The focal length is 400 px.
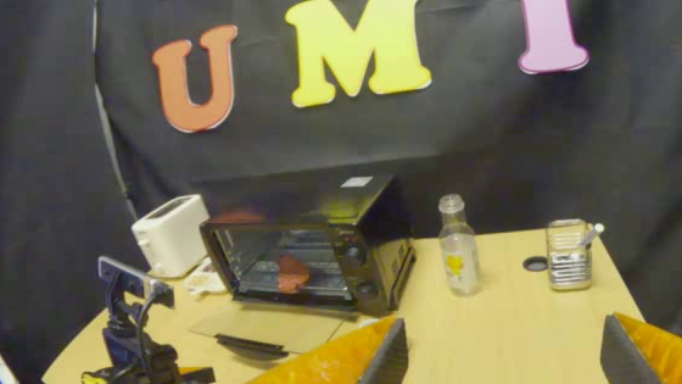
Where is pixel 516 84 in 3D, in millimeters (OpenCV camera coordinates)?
(388, -283, 779)

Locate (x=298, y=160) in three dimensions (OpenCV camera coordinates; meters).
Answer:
(-0.116, -0.093, 1.038)

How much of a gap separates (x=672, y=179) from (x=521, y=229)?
43.6 centimetres

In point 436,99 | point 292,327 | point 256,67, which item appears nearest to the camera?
point 292,327

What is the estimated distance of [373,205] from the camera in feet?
2.09

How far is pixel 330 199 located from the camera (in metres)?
0.71

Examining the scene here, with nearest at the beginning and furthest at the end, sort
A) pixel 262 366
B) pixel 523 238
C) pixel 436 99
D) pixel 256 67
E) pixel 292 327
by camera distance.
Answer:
pixel 262 366
pixel 292 327
pixel 523 238
pixel 436 99
pixel 256 67

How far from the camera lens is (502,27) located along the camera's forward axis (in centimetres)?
75.0

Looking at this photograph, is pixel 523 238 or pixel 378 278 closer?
pixel 378 278

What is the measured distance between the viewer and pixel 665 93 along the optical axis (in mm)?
641

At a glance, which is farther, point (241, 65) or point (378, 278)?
point (241, 65)

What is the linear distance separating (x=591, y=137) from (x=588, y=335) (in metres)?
0.57

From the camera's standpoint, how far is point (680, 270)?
2.488 ft

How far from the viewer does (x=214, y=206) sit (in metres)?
1.17

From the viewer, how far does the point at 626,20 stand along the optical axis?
627 millimetres

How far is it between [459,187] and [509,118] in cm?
22.5

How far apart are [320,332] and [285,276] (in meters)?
0.16

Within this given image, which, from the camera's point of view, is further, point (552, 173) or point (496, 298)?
point (552, 173)

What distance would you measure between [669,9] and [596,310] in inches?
32.42

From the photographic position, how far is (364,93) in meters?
0.93

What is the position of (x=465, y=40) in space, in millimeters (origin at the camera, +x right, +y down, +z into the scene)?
(266, -399, 795)

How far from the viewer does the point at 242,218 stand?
0.71m

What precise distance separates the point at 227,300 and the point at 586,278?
71.8 cm
